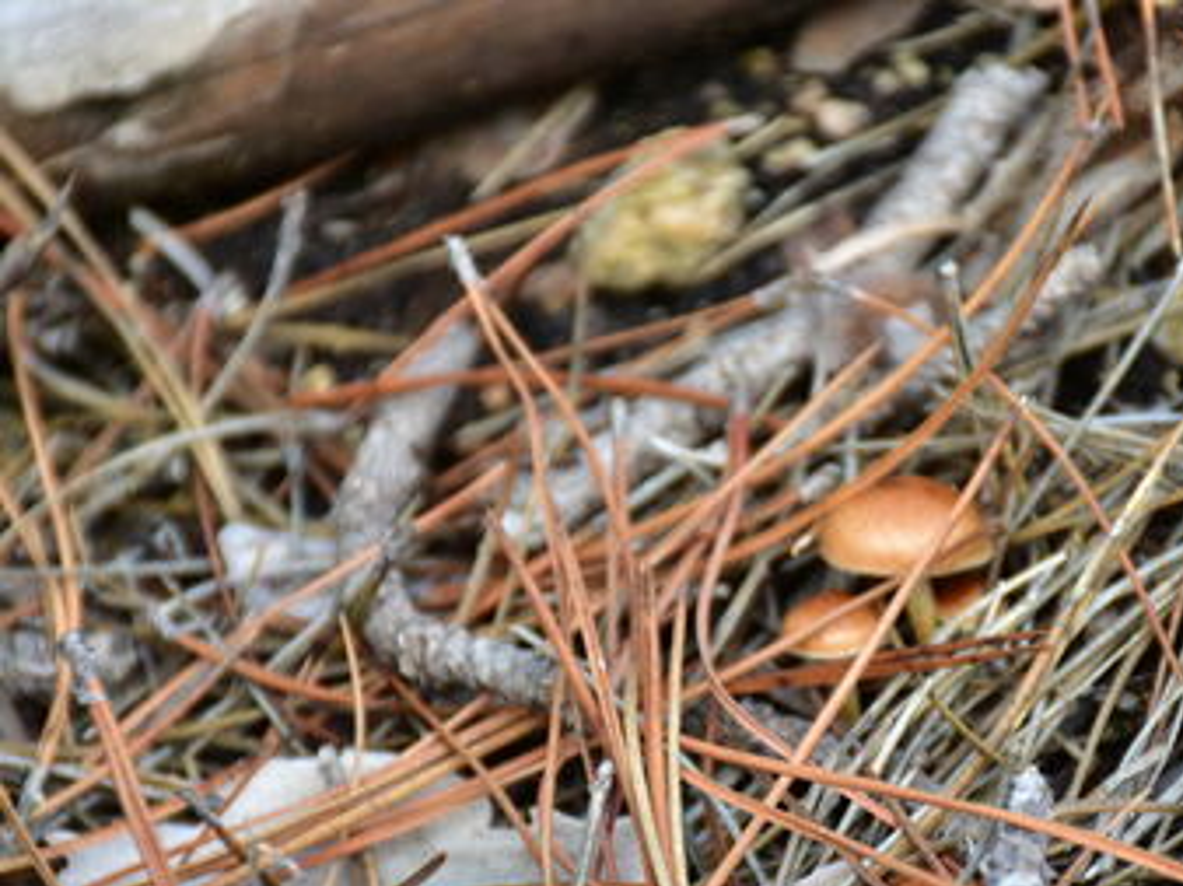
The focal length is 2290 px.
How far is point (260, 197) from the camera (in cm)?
39.5
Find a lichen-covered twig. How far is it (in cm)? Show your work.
Pixel: (379, 523)
Edge pixels: (407, 369), (453, 684)
Apparent size = √((453 - 407)² + (684 - 369)²) = 318 px
Real size ≈ 5.0 cm
Depth = focal length · real size / apparent size = 2290 · 5.0 / 318 = 36.0 cm
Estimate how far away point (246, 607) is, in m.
0.359
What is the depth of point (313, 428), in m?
0.379
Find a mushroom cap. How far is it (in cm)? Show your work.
Pixel: (904, 530)
Edge pixels: (820, 530), (988, 530)
Apparent size = 988 - 820 = 168 px
Real size ≈ 2.5 cm
Depth = focal length · real size / apparent size = 2290 · 2.5 / 168 = 34.1 cm
